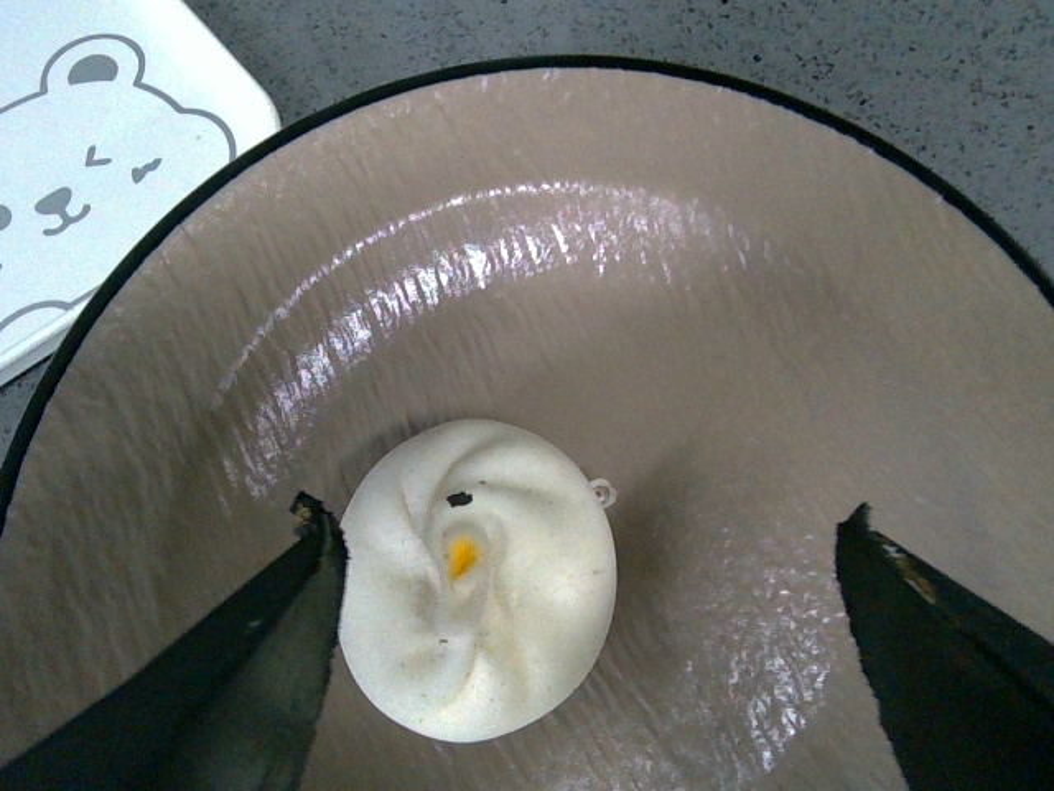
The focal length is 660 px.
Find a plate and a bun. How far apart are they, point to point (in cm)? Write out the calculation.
Plate: at (657, 295), depth ≈ 16.1 cm
Bun: at (480, 603), depth ≈ 11.8 cm
Gap in the image plane ≈ 7.4 cm
Depth gap = 16.1 - 11.8 = 4.3 cm
Straight-line distance = √(gap in the image plane² + depth gap²) = √(7.4² + 4.3²) = 8.6 cm
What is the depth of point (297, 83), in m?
0.22
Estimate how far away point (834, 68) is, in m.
0.21
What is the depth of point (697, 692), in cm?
13.4
